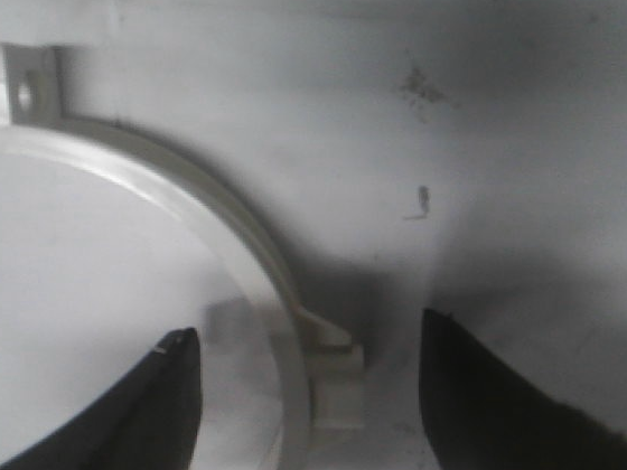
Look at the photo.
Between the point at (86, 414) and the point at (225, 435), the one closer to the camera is the point at (86, 414).
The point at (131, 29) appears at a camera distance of 12.3 cm.
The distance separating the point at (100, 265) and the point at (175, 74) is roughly 5.0 cm.
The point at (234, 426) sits 14.6 cm from the camera.
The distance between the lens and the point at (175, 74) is 12.5 cm.
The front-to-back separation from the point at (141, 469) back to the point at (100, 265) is 5.6 cm.
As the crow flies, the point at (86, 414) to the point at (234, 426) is 7.0 cm.
